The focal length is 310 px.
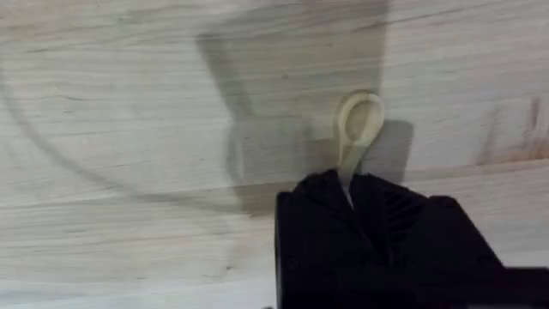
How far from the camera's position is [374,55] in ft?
0.532

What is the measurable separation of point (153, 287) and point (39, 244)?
8.3 cm

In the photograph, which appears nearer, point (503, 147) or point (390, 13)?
point (390, 13)

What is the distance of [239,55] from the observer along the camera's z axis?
156 mm

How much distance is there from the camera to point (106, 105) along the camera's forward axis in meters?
0.164

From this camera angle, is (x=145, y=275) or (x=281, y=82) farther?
(x=145, y=275)

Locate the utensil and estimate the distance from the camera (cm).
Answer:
(358,129), 18.3 cm

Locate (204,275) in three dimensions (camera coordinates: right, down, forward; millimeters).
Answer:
(-51, 89, 236)

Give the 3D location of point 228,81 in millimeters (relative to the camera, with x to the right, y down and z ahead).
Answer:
(-23, -40, 162)

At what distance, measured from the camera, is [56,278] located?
225 millimetres

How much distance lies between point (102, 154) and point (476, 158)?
230 millimetres

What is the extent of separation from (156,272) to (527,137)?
0.267 m

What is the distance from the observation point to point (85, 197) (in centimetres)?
19.2

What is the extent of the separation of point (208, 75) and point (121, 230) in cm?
12.2

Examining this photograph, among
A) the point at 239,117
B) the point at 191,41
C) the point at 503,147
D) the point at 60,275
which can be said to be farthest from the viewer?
the point at 60,275

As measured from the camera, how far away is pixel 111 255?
218 mm

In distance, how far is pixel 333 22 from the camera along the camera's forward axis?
152mm

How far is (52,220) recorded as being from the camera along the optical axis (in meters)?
0.199
